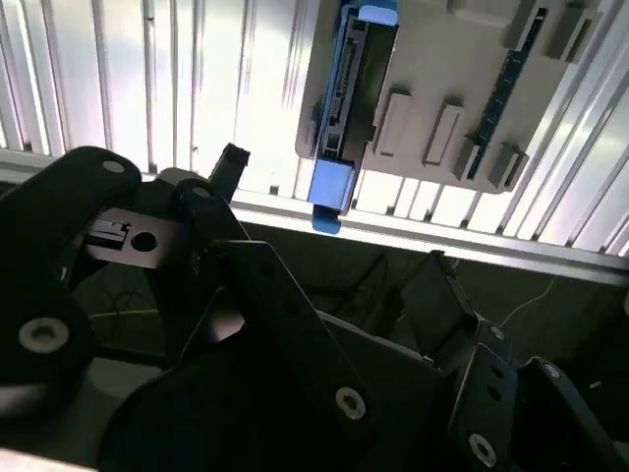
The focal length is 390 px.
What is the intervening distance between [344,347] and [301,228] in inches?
12.85

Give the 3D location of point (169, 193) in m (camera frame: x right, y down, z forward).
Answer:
(-0.040, -0.011, 0.107)

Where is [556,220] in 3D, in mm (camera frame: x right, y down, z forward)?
(252, -13, 400)

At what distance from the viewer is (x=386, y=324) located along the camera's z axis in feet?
5.277

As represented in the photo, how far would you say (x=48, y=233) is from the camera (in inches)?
2.76

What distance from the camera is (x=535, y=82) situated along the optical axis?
0.321 metres

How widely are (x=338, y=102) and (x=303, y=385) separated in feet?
0.511

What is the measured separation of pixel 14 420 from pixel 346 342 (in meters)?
0.060

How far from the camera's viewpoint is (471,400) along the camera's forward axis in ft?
0.262

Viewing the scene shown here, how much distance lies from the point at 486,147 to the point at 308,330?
0.994ft

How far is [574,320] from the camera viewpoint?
63.73 inches

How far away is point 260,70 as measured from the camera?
32.9 centimetres

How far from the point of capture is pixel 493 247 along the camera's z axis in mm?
419

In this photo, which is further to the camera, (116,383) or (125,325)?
(125,325)

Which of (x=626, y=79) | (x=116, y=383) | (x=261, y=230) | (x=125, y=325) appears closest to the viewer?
(x=116, y=383)

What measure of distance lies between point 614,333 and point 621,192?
1.675 m

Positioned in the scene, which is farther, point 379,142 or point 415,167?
point 415,167

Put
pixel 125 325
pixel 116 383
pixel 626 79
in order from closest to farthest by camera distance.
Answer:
1. pixel 116 383
2. pixel 626 79
3. pixel 125 325

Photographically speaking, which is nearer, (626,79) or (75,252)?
(75,252)

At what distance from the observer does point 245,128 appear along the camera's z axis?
35.7cm

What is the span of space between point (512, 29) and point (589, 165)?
0.525 feet

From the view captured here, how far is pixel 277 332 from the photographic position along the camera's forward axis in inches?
2.83

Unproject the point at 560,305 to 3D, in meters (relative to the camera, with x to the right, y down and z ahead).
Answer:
(1.014, 0.296, 1.579)
